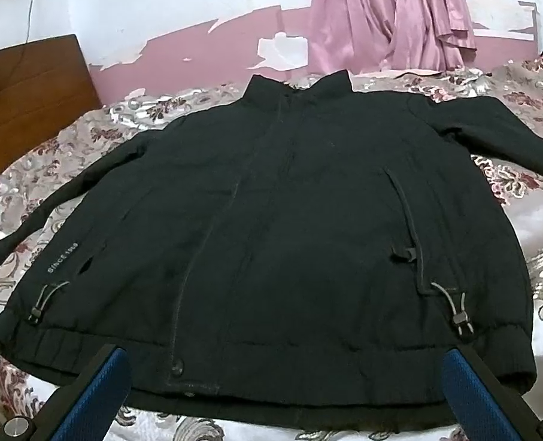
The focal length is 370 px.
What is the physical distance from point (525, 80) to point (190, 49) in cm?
145.0

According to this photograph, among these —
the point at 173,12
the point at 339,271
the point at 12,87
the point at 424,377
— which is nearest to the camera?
the point at 424,377

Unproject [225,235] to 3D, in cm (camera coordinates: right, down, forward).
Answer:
(-3.3, 1.1, 26.8)

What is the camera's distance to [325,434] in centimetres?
17.9

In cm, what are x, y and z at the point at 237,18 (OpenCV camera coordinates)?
(-15.4, -90.9, 148.5)

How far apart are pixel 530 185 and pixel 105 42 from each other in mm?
1992

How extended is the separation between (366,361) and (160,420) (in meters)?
0.128

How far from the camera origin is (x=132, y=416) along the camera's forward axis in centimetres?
19.9

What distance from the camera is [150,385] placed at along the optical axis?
0.617 feet

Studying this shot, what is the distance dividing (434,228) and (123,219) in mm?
261

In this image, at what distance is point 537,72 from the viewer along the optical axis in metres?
1.039

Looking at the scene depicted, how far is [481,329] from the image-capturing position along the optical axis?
188 mm

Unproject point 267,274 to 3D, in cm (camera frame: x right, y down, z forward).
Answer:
(-0.3, 3.4, 23.4)

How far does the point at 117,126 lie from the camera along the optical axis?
4.162 feet

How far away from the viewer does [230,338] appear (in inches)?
7.96

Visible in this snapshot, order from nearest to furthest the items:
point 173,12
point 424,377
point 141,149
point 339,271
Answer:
point 424,377 < point 339,271 < point 141,149 < point 173,12

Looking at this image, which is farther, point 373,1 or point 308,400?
point 373,1

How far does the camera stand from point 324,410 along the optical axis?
0.585 feet

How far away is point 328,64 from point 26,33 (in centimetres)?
132.8

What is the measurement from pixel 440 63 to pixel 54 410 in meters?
1.572

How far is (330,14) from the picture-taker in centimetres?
133.7

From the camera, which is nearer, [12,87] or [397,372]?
[397,372]

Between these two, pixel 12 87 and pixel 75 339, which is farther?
pixel 12 87
